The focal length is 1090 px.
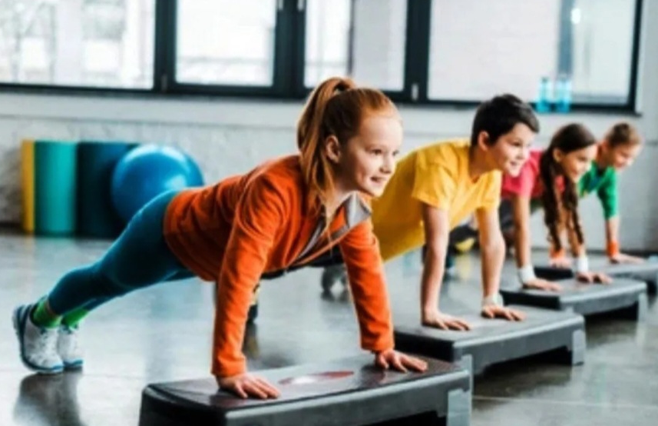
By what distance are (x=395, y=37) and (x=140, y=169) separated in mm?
1756

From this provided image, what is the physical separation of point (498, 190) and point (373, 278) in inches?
37.7

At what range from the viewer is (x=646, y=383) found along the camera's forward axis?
9.79 ft

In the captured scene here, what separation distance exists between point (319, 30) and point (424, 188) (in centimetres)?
384

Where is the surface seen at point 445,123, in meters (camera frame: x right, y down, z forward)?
(0.69, -0.53, 6.46)

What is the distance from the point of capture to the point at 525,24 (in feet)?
21.2

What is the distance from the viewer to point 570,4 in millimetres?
6452

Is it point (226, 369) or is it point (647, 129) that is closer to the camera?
point (226, 369)

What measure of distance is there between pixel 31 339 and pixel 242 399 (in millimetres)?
934

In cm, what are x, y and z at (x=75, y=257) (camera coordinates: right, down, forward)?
(-120, 21, 516)

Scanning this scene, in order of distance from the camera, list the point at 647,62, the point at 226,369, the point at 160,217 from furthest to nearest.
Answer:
the point at 647,62
the point at 160,217
the point at 226,369

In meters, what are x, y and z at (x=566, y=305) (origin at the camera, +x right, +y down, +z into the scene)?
(0.78, 0.31, 3.59)

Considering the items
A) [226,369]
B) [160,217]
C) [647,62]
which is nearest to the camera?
[226,369]

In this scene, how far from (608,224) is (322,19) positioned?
2.57 meters

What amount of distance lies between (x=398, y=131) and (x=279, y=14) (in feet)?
14.9

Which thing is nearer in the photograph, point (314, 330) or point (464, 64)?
point (314, 330)

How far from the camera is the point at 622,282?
406 centimetres

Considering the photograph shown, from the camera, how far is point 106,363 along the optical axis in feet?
9.65

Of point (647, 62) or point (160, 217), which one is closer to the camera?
point (160, 217)

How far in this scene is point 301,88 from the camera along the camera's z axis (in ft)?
21.7

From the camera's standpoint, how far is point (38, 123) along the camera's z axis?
6.61m

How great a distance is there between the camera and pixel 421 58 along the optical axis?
650 cm

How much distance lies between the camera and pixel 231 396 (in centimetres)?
207
